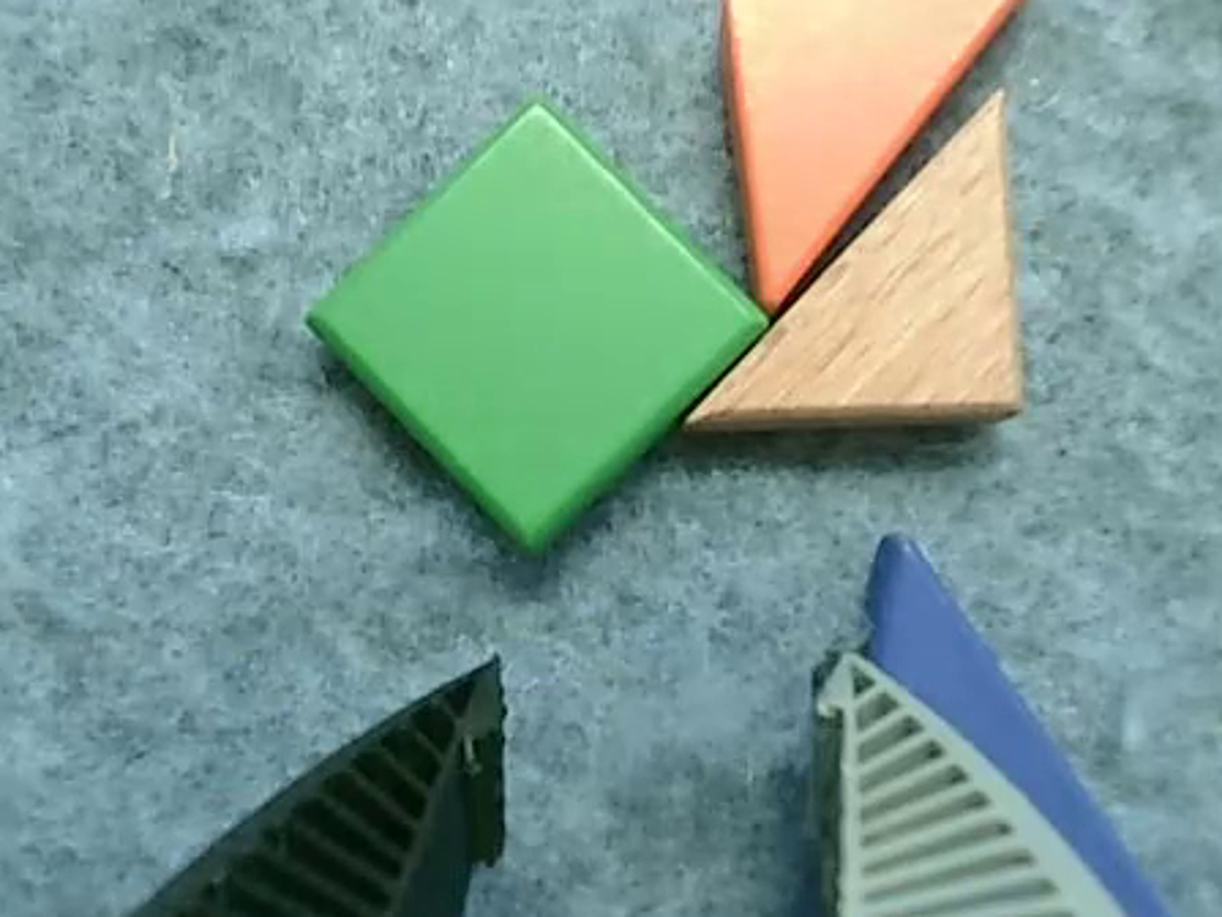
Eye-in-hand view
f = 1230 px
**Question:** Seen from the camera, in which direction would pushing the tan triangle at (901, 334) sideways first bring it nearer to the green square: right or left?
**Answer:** Left

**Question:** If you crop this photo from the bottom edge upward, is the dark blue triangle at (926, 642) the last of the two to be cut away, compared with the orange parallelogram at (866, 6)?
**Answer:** No

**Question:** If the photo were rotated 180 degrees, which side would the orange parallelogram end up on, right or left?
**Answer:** Left

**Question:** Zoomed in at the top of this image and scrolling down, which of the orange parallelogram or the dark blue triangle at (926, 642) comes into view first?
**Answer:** The orange parallelogram

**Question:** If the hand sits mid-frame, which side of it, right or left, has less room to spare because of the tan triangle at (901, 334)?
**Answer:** Right

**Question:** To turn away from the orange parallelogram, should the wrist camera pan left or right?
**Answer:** Left

